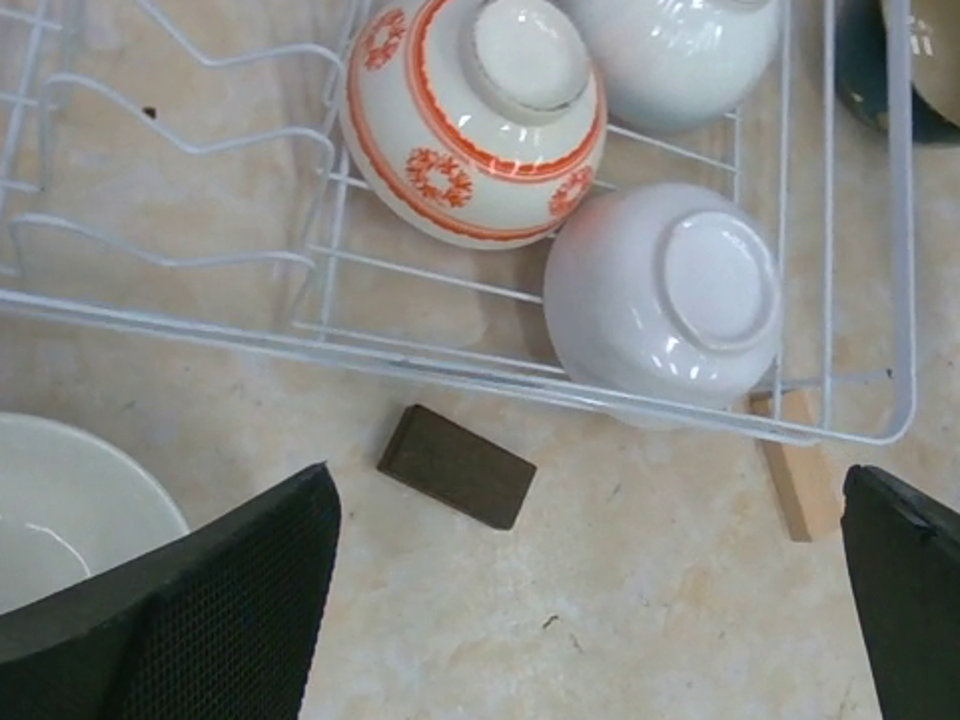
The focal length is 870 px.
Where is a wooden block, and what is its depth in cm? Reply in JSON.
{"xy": [444, 461], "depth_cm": 35.2}
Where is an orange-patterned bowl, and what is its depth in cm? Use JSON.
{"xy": [474, 116], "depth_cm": 31.4}
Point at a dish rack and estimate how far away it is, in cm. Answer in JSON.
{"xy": [38, 146], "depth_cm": 31.3}
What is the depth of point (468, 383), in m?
0.349
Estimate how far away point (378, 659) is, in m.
0.340
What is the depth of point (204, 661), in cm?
9.7
